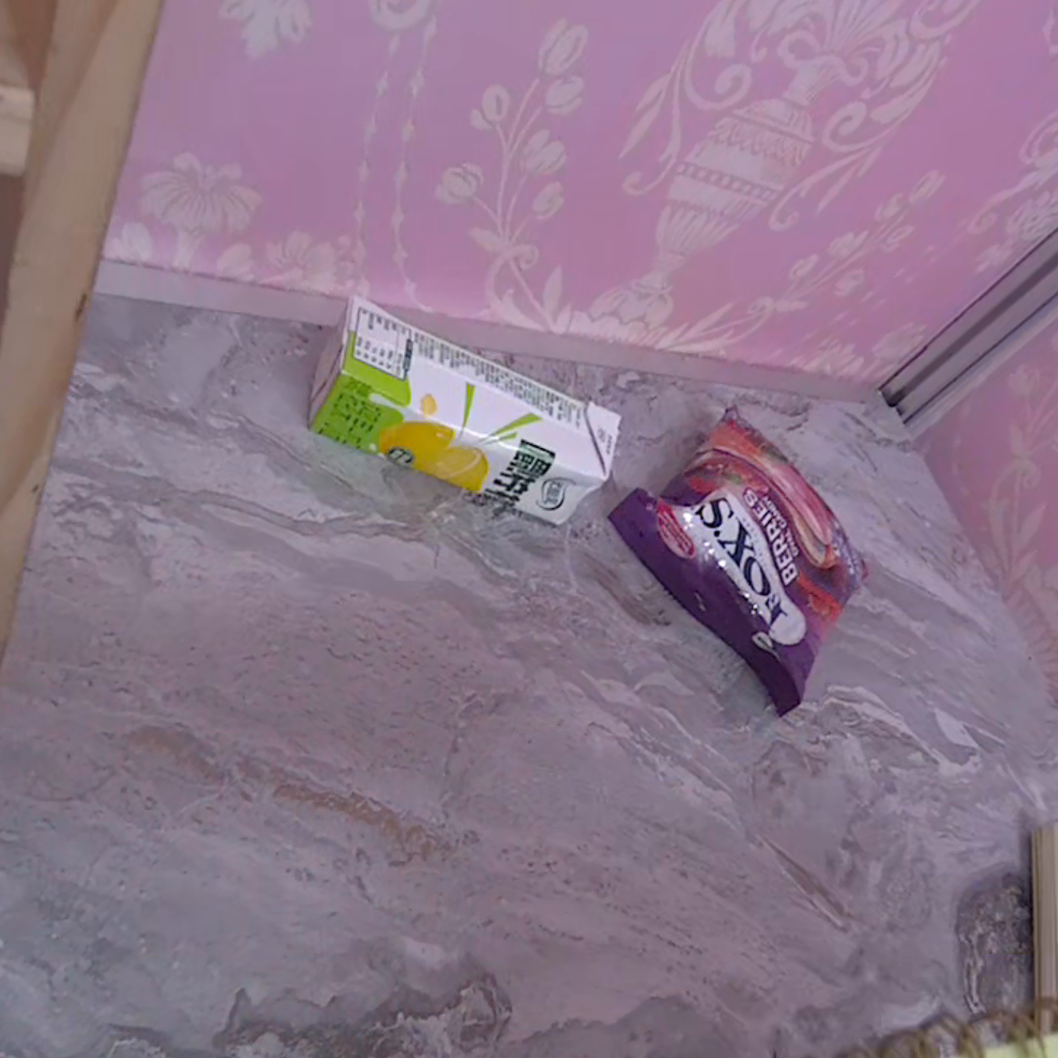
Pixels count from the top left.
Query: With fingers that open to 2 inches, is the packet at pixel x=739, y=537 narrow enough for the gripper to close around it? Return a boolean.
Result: False
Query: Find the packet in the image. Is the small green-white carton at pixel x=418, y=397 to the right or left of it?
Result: left
